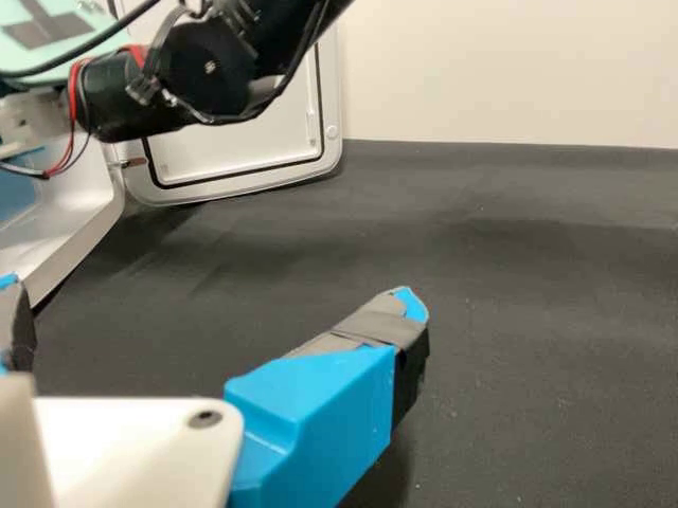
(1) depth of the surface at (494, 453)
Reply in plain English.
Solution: Looking through the camera, the surface at (494, 453) is about 9.5 inches away.
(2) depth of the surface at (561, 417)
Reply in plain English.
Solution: Looking through the camera, the surface at (561, 417) is about 10.3 inches away.
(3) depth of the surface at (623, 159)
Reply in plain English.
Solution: Looking through the camera, the surface at (623, 159) is about 25.1 inches away.
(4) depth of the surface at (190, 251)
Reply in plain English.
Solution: Looking through the camera, the surface at (190, 251) is about 18.0 inches away.
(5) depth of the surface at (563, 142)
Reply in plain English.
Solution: Looking through the camera, the surface at (563, 142) is about 27.3 inches away.
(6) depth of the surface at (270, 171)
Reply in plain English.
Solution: Looking through the camera, the surface at (270, 171) is about 23.1 inches away.
